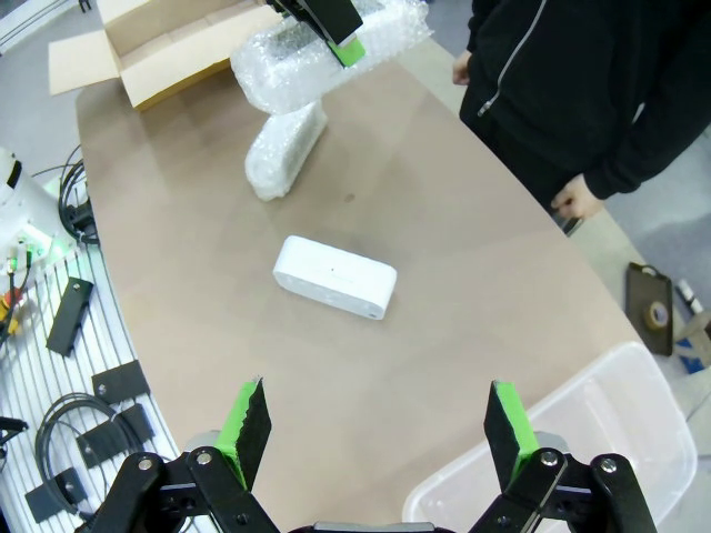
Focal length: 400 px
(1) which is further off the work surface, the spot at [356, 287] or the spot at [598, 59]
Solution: the spot at [598, 59]
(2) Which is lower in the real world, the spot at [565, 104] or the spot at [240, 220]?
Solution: the spot at [240, 220]
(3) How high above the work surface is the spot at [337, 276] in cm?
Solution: 7.1 cm
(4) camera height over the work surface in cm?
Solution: 47.0 cm
